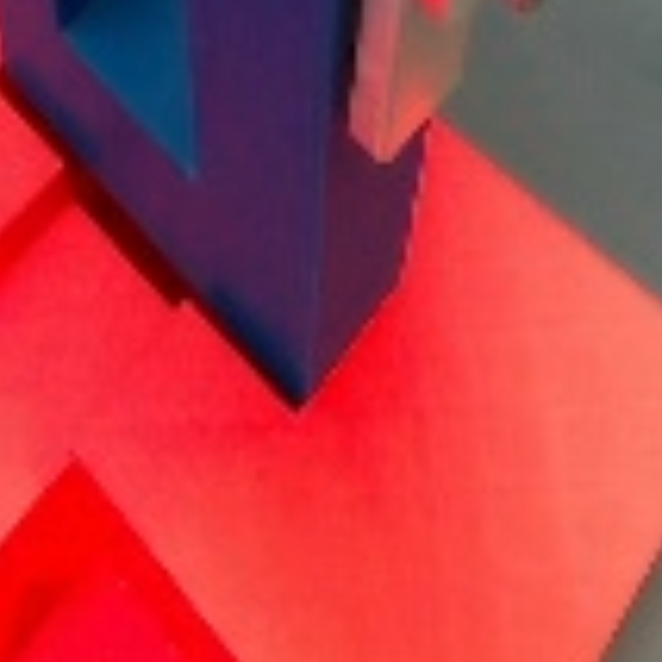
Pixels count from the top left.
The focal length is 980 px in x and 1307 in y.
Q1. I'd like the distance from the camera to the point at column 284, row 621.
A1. Approximately 18cm.

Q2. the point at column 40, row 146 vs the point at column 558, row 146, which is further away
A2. I'd go with the point at column 558, row 146.

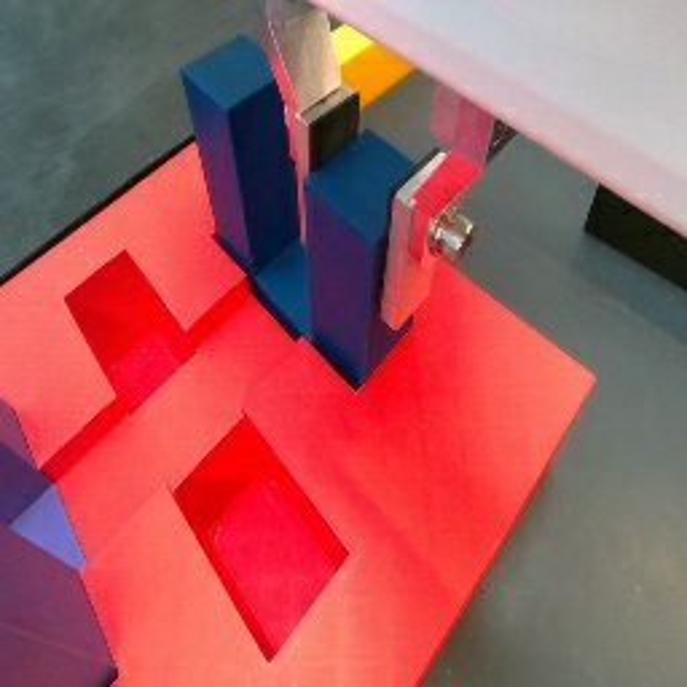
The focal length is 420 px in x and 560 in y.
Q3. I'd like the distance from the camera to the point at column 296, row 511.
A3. Approximately 18cm.

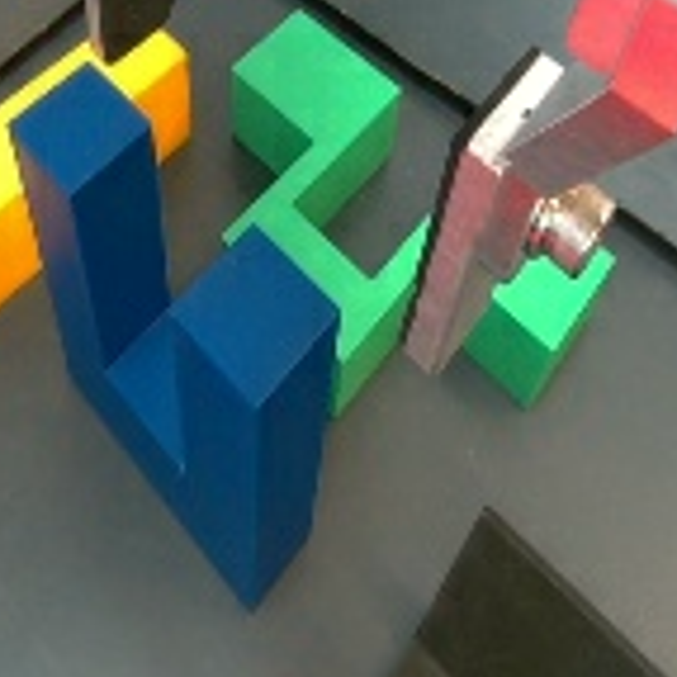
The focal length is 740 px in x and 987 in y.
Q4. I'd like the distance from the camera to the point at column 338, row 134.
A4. Approximately 31cm.

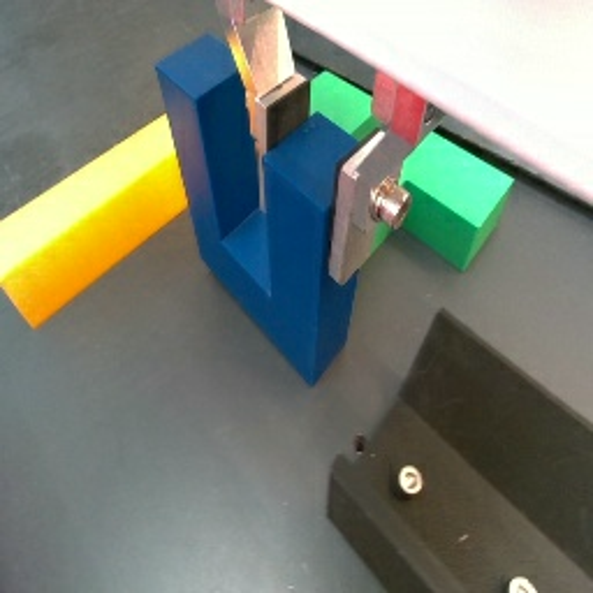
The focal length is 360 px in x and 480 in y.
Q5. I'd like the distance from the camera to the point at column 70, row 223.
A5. Approximately 22cm.

